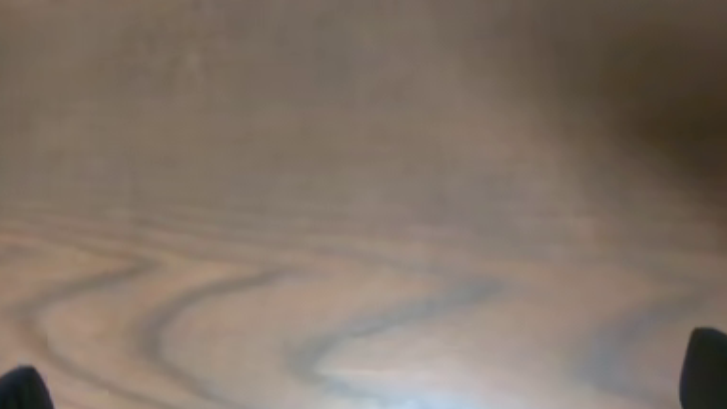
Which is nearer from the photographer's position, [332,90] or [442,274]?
[442,274]

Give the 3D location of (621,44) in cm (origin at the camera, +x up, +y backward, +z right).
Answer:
(7.6, -29.1, 12.2)

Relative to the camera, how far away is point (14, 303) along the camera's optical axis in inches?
15.31

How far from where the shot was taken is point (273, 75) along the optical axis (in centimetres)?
35.3

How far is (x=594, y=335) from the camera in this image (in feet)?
0.902

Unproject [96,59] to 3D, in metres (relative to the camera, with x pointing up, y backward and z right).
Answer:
(0.096, -0.401, -0.178)

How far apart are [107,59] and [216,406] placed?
0.231 m

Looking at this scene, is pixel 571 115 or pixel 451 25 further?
pixel 451 25

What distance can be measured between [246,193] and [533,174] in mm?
155

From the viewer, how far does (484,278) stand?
29.5 cm

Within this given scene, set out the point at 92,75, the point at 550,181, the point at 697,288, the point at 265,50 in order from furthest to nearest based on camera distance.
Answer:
1. the point at 92,75
2. the point at 265,50
3. the point at 550,181
4. the point at 697,288

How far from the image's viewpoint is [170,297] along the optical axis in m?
0.351

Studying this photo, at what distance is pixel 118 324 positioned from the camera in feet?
1.180

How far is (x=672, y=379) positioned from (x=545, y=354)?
5.1cm

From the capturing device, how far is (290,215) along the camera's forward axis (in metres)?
0.334

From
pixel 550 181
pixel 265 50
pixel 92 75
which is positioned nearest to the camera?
pixel 550 181

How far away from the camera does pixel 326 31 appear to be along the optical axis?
1.135ft

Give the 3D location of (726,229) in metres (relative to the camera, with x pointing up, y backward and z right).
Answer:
(-0.010, -0.265, 0.153)

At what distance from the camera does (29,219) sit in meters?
0.396

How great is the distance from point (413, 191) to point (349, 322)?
7.3 centimetres

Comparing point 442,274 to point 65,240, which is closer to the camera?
point 442,274

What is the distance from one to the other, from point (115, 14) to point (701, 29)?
34.6 cm

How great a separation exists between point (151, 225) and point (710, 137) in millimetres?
295
